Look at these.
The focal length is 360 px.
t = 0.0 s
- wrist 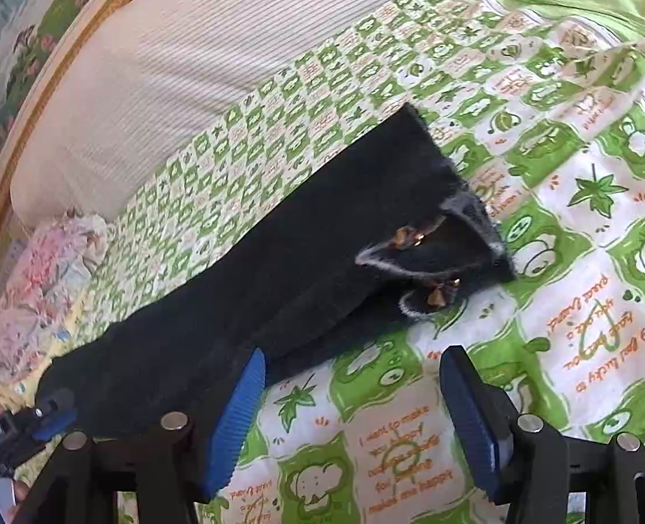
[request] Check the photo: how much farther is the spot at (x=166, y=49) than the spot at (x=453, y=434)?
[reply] 45.1 cm.
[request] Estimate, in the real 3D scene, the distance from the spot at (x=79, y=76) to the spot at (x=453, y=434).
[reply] 87.0 cm.
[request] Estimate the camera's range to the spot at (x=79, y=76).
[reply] 56.8 cm.
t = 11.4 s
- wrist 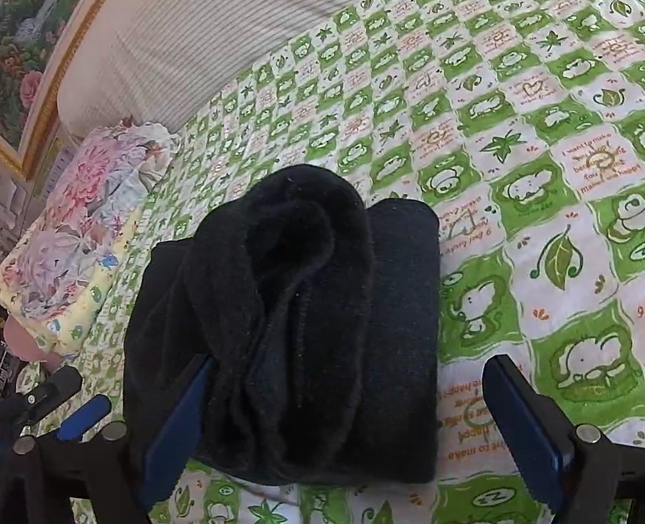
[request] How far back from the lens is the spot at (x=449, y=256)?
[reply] 17.0 cm.
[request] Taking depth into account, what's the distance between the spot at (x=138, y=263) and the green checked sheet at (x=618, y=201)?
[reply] 59.6 cm.
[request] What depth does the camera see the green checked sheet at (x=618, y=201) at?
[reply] 11.5 cm.
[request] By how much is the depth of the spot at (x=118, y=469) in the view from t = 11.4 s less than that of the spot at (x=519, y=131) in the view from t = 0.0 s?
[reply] 11.7 cm.
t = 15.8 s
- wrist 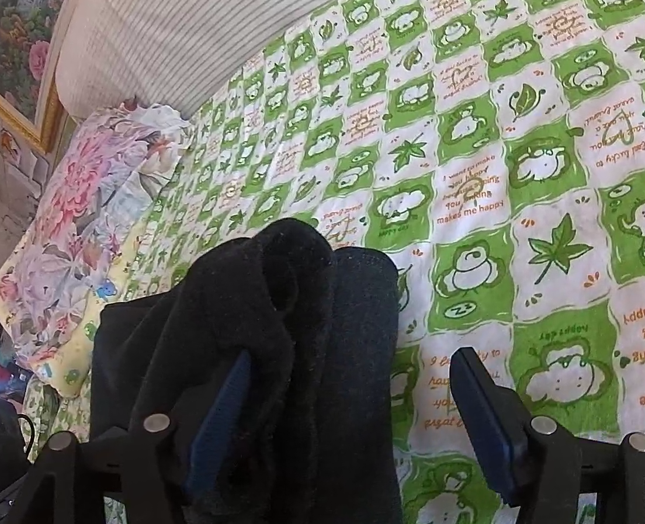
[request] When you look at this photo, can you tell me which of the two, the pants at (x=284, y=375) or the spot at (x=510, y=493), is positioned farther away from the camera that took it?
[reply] The pants at (x=284, y=375).
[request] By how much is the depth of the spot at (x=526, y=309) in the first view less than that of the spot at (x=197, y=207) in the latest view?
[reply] 28.6 cm.
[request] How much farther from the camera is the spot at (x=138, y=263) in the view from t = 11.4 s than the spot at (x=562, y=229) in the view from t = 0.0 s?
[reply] 40.8 cm.
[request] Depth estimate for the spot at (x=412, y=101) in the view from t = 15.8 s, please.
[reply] 22.8 cm.
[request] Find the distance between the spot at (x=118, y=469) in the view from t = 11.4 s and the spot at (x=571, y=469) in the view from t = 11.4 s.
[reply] 10.0 cm.
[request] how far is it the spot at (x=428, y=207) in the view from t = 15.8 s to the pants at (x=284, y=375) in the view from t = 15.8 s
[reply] 11.5 cm.
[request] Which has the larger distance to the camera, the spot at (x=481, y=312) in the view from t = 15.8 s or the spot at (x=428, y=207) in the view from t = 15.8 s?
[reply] The spot at (x=428, y=207) in the view from t = 15.8 s.
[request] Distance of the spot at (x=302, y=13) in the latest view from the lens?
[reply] 35.0 cm.
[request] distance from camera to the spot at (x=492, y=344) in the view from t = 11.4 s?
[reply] 12.9 cm.
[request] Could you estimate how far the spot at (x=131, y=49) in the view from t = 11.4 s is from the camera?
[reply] 54.5 cm.
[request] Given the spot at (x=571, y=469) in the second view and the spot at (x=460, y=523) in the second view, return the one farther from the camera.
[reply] The spot at (x=460, y=523) in the second view.
